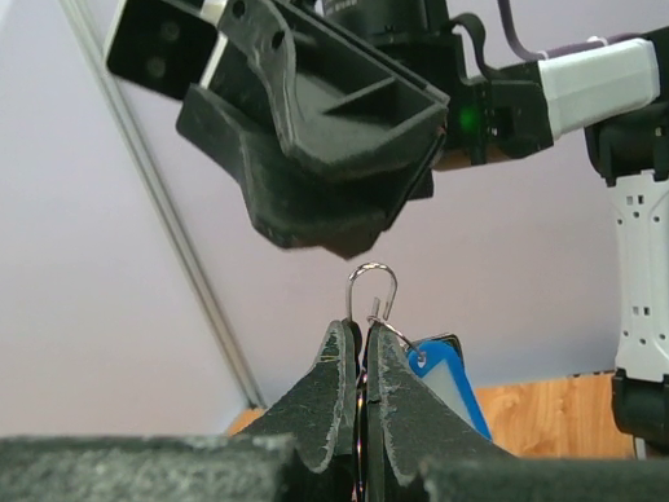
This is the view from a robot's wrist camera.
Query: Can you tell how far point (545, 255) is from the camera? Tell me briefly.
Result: Somewhere near 83.6 cm.
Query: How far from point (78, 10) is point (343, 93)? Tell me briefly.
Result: My estimate is 91.5 cm.
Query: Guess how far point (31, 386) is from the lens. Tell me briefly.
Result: 79.5 cm.
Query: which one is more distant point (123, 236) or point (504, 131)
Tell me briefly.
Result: That's point (123, 236).
